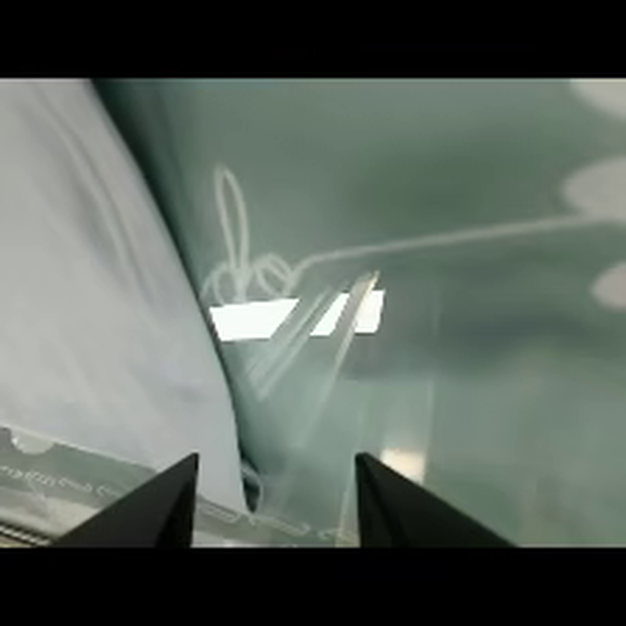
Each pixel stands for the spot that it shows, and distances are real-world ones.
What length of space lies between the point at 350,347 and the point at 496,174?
73 millimetres

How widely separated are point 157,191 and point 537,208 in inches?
4.06

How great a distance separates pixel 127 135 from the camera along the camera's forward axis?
0.175 meters

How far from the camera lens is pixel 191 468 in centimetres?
18.0

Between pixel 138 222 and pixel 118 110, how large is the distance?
1.34 inches

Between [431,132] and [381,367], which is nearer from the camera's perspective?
[431,132]

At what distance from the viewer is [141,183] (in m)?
0.183

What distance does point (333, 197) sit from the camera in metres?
0.157

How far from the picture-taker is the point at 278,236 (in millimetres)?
175

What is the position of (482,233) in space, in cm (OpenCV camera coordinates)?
(4.8, -2.6, 14.5)

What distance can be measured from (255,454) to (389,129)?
6.30 inches

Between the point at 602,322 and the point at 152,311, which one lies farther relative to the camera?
the point at 152,311

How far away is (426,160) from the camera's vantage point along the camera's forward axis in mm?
139

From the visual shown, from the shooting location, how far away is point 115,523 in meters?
0.140

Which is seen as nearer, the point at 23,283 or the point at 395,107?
the point at 395,107

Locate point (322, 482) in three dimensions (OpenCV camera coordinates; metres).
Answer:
(0.020, 0.054, 0.257)

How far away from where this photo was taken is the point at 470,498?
0.217 m

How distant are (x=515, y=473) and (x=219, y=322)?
10.5cm

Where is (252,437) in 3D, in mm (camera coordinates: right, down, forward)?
(-8, 36, 258)

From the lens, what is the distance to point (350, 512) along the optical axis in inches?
10.40

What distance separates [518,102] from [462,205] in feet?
0.085
